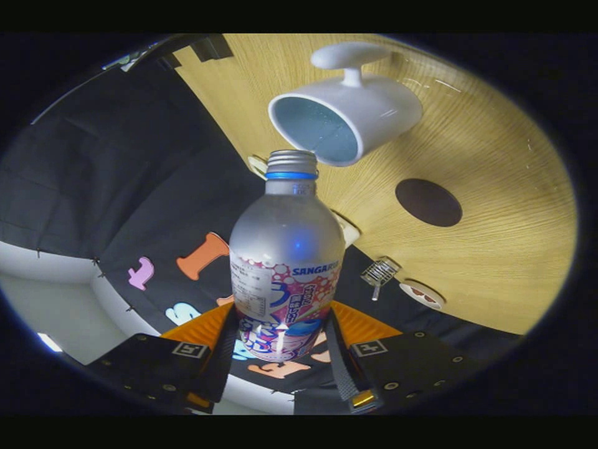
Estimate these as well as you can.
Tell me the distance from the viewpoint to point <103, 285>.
Roughly 0.822 metres from the viewpoint.
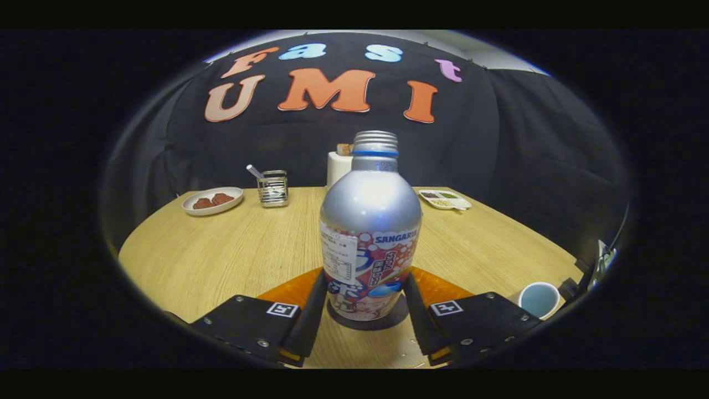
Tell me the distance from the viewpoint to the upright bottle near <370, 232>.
Roughly 0.093 metres from the viewpoint.
